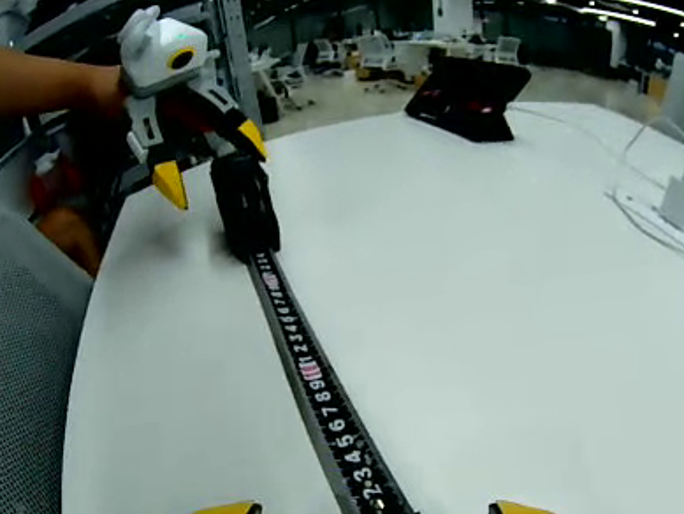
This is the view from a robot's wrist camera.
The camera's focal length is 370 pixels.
As far as I can tell, the spot at pixel (382, 175) is 43 centimeters from the camera.
The Euclidean distance from the blade at (317, 382) to the spot at pixel (255, 203) measures 17 centimeters.
Measured from the camera, the blade at (317, 382) is 19 centimeters away.
